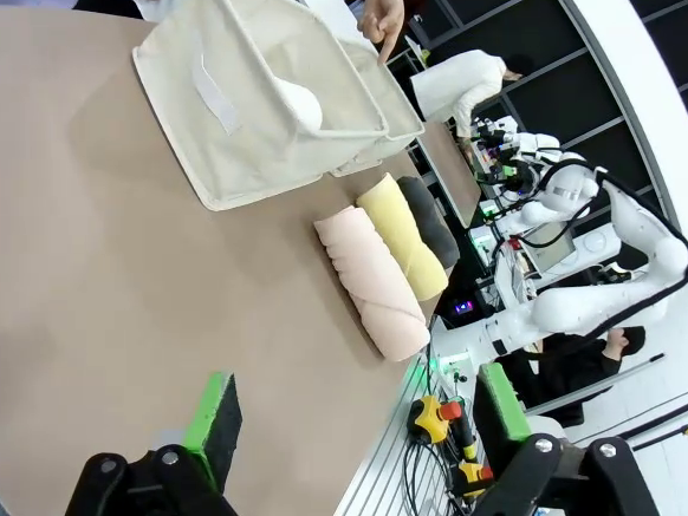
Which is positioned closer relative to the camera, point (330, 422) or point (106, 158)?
point (106, 158)

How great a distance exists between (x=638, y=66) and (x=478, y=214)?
2723 mm

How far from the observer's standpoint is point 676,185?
3.396 m

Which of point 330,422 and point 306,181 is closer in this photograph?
point 330,422

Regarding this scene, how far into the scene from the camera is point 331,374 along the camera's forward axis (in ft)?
1.535

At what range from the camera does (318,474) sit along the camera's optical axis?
37.8 cm

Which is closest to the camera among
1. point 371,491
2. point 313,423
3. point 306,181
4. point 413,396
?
point 313,423

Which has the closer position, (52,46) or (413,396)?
(52,46)

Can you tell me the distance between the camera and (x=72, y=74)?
0.319 meters

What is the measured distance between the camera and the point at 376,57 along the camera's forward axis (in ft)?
2.816

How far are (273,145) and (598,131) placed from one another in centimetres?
446.6

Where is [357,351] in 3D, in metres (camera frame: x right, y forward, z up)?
(0.017, 0.532, -0.118)

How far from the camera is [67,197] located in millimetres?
281

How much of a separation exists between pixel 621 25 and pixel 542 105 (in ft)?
4.072

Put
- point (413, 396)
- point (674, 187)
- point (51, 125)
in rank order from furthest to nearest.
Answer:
point (674, 187)
point (413, 396)
point (51, 125)

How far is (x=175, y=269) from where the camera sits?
348mm

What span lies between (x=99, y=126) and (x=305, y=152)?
0.655 ft

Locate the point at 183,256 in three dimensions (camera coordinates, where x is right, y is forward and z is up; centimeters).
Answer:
(-14.2, 36.2, 0.1)

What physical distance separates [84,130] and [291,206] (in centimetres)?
28.7

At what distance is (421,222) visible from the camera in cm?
86.6

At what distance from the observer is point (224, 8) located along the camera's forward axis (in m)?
0.344

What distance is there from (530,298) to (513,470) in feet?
9.696

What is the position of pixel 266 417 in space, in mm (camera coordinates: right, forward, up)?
(-69, 361, -142)
